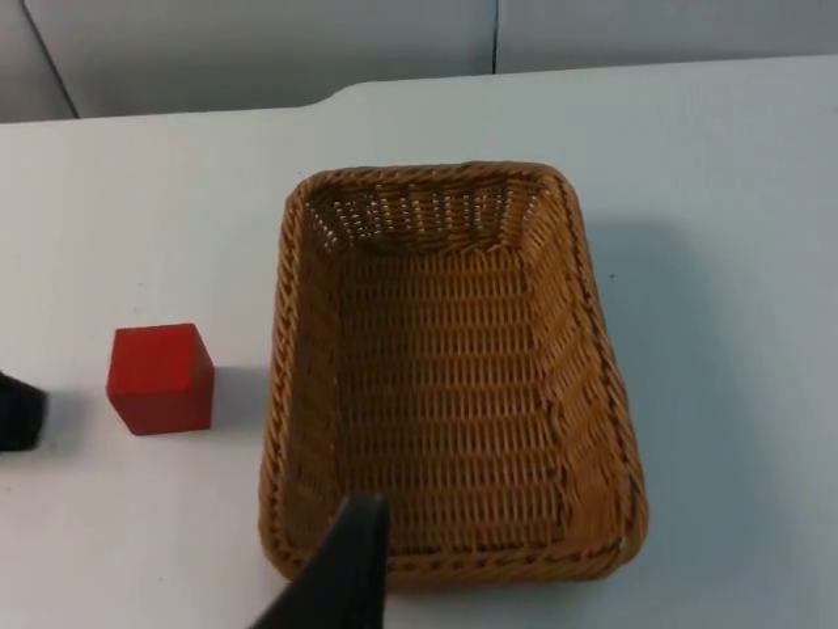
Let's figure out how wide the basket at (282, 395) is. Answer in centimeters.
about 20.0 cm
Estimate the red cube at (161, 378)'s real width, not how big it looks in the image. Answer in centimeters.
about 6.9 cm
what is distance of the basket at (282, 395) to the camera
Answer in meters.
about 0.457 m
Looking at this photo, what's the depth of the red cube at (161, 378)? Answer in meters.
about 0.479 m
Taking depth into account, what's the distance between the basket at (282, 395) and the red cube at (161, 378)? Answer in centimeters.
about 7.9 cm
